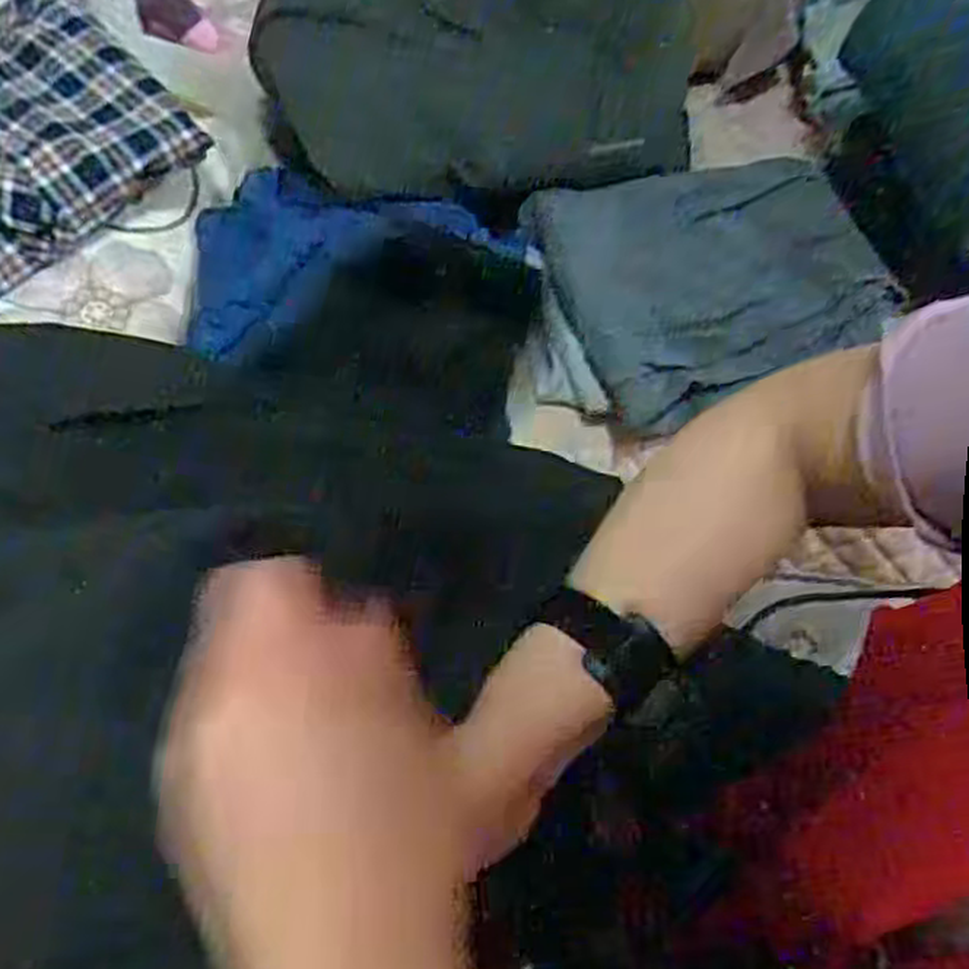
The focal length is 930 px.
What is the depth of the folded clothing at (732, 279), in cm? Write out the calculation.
Opposite edges: (569, 336), (846, 210)
True size ≈ 22.1 cm
Apparent size = √((846 - 569)² + (336 - 210)²) = 304 px
Distance = focal length × true size / apparent size = 930 × 22.1 / 304 = 67.6 cm
